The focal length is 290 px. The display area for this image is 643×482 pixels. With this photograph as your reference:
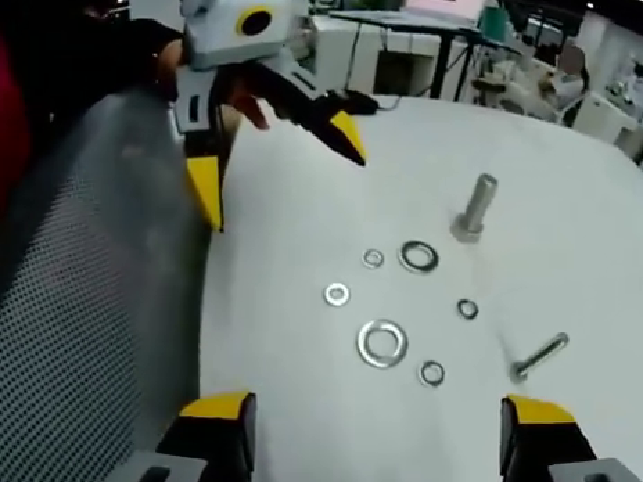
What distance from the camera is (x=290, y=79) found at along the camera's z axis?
0.216m

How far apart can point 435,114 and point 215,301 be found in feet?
1.586

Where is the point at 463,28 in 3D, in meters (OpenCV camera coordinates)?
(0.289, -0.495, 0.477)

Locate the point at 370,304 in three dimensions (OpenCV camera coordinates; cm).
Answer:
(3.6, 4.7, 21.4)

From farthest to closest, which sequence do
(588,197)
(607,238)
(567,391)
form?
(588,197), (607,238), (567,391)

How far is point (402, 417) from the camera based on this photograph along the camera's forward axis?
0.506ft

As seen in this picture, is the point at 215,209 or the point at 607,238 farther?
the point at 607,238

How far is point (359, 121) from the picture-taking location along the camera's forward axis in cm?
43.6

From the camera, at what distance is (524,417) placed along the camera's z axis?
0.068 meters

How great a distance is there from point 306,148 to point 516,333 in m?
0.318

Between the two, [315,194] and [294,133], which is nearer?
[315,194]

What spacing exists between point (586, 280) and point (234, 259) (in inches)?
14.28

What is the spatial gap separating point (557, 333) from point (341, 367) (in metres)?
0.191

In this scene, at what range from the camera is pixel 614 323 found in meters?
0.182

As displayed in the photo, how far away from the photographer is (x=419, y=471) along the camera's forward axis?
0.129 m

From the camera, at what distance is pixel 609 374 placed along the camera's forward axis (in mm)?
147

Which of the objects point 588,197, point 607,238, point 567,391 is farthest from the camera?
point 588,197

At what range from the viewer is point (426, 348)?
18.7 centimetres

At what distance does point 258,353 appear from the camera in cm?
18.8

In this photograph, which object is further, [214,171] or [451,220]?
[451,220]

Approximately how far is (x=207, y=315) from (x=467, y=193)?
301 mm

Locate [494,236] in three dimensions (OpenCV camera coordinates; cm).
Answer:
(17.4, -0.8, 26.3)

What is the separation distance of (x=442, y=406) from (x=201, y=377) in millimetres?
165
